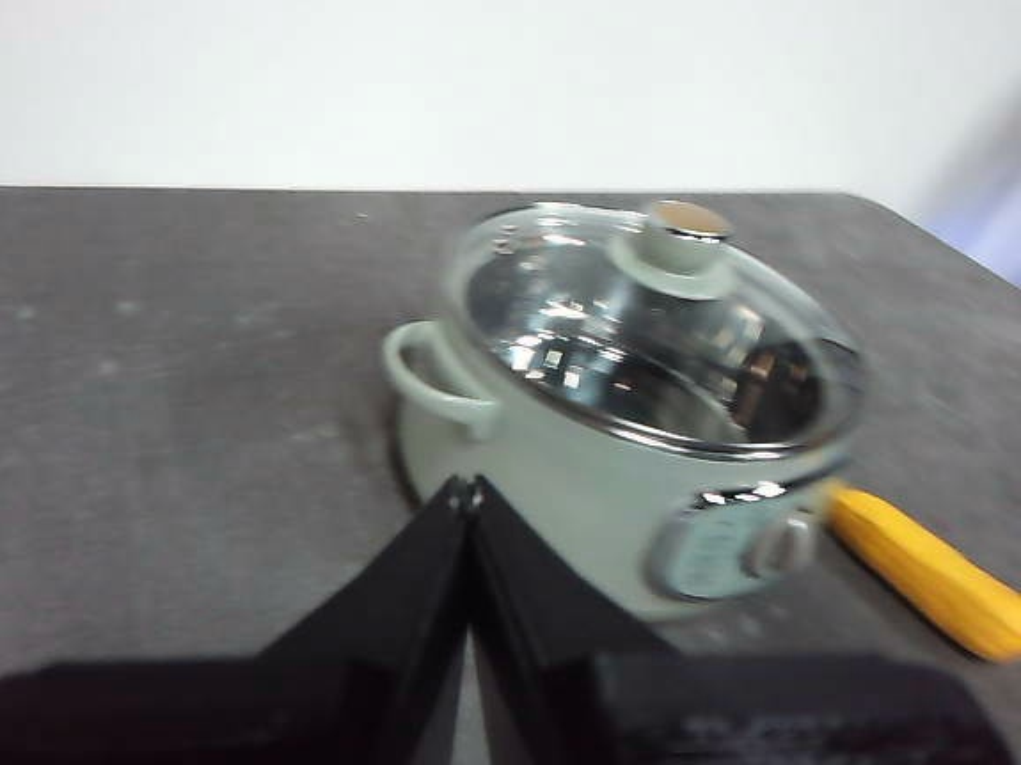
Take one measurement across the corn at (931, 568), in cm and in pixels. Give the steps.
Real size ≈ 4.3 cm
Opposite edges: (908, 602), (948, 544)
Size in the image = √((948 − 908)² + (602 − 544)²) = 70 px
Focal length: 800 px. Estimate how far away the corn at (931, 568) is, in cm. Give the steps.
Distance = focal length × real size ÷ size in the image = 800 × 4.3 ÷ 70 = 49.1 cm
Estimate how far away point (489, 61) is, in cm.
81.3
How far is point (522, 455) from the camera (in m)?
0.378
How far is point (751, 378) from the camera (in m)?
0.514
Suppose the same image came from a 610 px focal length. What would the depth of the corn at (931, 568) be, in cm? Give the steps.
Distance = focal length × real size ÷ size in the image = 610 × 4.3 ÷ 70 = 37.5 cm
